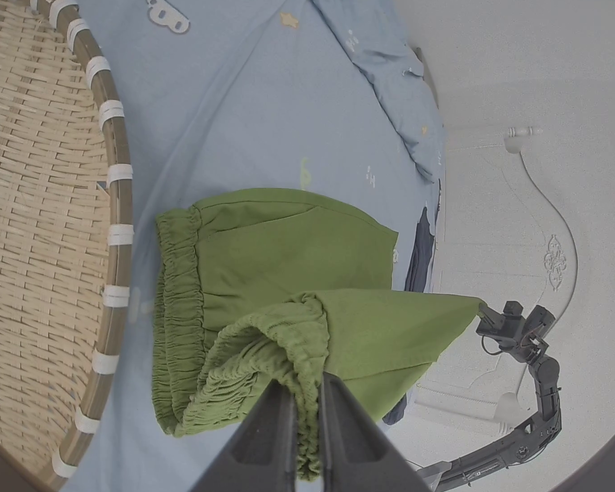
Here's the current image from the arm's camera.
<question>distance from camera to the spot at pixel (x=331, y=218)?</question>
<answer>About 30.3 cm.</answer>
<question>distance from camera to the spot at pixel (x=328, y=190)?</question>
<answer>About 33.0 cm.</answer>
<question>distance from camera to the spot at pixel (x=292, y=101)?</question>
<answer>About 26.7 cm.</answer>
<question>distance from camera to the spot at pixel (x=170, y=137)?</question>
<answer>About 15.8 cm.</answer>
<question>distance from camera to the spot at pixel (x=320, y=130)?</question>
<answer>About 31.5 cm.</answer>
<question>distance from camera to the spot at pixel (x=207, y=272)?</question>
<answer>About 17.3 cm.</answer>
